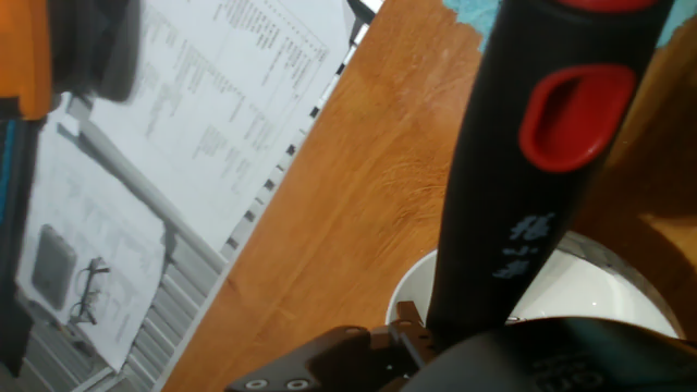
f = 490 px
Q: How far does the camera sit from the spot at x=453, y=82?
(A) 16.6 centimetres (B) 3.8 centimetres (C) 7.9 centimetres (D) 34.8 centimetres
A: (D)
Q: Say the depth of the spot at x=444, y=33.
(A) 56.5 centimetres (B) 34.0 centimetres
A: (B)
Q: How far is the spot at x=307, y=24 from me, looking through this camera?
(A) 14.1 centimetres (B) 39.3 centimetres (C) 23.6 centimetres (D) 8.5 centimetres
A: (B)
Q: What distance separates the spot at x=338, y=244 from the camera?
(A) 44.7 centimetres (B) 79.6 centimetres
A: (A)
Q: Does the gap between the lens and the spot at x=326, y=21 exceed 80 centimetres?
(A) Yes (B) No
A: (B)
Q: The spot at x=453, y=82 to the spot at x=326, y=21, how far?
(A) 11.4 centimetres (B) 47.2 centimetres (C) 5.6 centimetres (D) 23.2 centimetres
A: (A)
